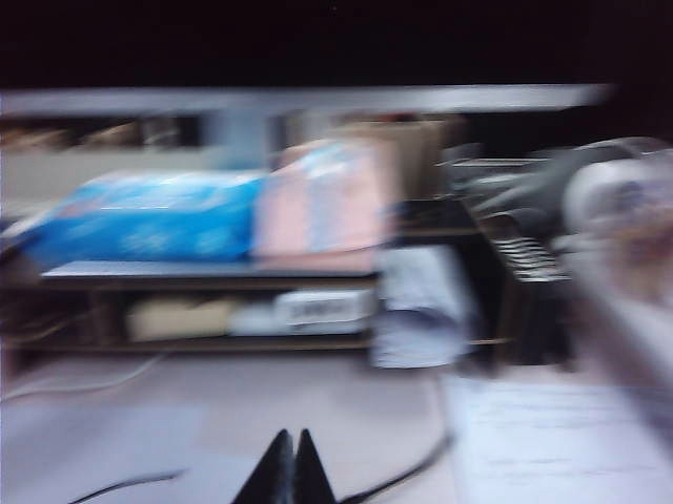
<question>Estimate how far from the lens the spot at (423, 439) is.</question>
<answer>40.2 centimeters</answer>
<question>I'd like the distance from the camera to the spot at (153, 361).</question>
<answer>49.5 centimeters</answer>
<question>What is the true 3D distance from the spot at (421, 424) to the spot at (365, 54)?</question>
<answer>32.5 centimeters</answer>
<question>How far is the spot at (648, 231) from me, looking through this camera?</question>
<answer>45.9 centimeters</answer>
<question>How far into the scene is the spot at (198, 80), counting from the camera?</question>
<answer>42.3 centimeters</answer>
